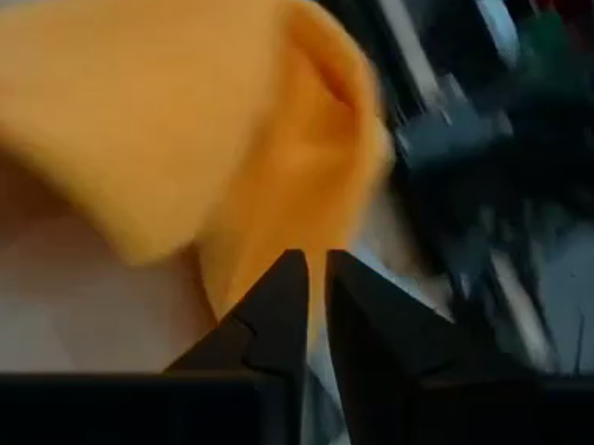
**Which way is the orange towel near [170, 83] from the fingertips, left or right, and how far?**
For the orange towel: 42 mm left.

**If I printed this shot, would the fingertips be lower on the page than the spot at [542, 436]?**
No.

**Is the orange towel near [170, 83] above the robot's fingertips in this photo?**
Yes.

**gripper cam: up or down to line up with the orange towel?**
Up in the wrist-cam view.

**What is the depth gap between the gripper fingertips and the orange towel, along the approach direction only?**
Approx. 62 mm.

